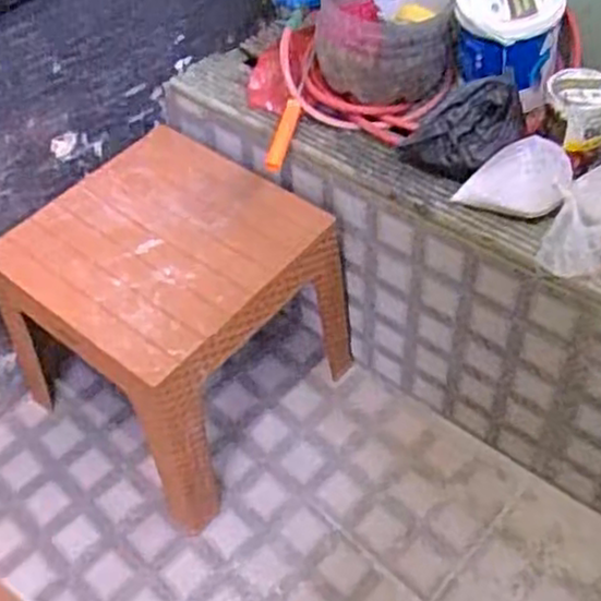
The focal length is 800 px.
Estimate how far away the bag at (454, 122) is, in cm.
129.5
